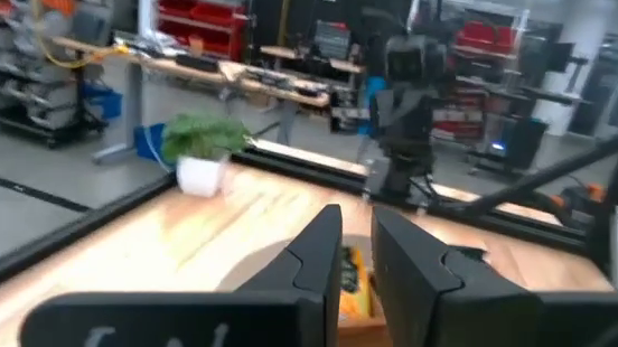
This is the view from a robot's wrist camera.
Could a parallel gripper set to 10 inches close around the small potted plant? Yes or no?
yes
Please report the distance between the lens and the small potted plant.
Depth: 21.4 inches.
